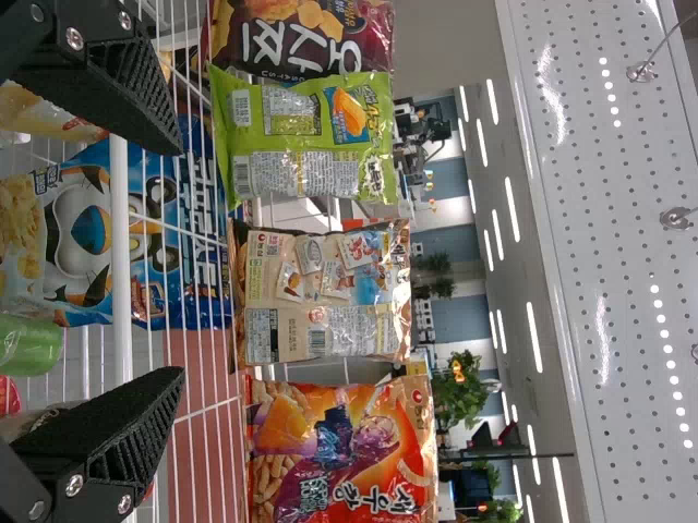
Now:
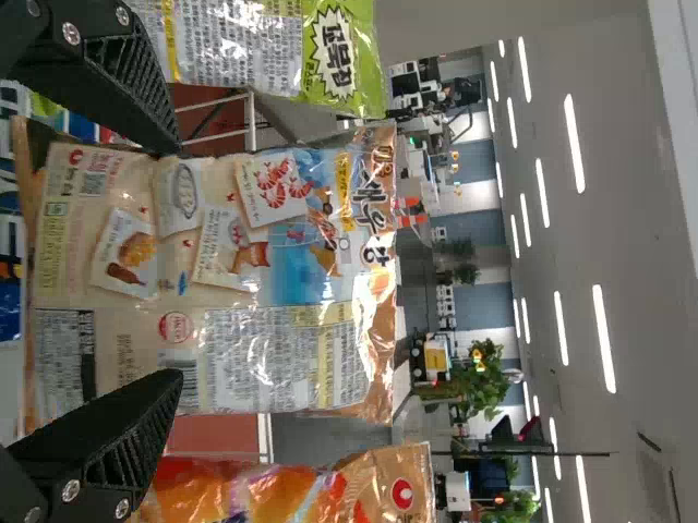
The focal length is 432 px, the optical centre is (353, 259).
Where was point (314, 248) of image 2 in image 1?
[375, 278]
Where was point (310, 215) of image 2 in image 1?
[373, 262]
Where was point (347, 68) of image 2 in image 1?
[379, 181]
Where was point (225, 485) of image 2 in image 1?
[334, 391]
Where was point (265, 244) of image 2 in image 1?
[352, 276]
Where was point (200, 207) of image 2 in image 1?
[322, 260]
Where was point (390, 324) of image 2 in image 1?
[409, 313]
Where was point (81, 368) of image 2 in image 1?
[270, 336]
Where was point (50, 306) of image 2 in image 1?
[256, 307]
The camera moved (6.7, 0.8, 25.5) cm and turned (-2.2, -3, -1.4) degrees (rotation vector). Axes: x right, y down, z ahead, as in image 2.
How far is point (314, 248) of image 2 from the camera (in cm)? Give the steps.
Same point in image 1: (375, 278)
Lens distortion: small
Without the rotation = (375, 278) rotated by (2.2, 3, 1.4) degrees = (397, 262)
Disparity in x = 397 - 314 = 83 px
Pixels from centre = 397 - 353 = 44 px
Depth = (focal length × move right - pixels from centre × move ahead) / disparity = (432 × 6.7 - 44 × 25.5) / 83 = (2894.4 - 1122) / 83 = 1772.4 / 83 = 21.4 cm
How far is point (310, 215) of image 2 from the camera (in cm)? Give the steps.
Same point in image 1: (373, 262)
Lens distortion: small
Without the rotation = (373, 262) rotated by (2.2, 3, 1.4) degrees = (396, 246)
Disparity in x = 396 - 310 = 86 px
Pixels from centre = 396 - 353 = 43 px
Depth = (focal length × move right - pixels from centre × move ahead) / disparity = (432 × 6.7 - 43 × 25.5) / 86 = (2894.4 - 1096.5) / 86 = 1797.9 / 86 = 20.9 cm
